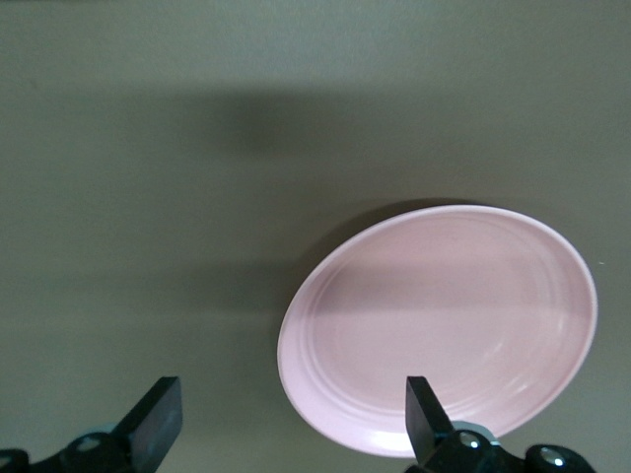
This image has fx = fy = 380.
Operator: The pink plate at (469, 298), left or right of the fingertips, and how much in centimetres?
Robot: 10.9 cm to the right
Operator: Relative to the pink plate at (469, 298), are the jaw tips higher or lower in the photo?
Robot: lower
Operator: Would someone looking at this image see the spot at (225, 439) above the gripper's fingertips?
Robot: no
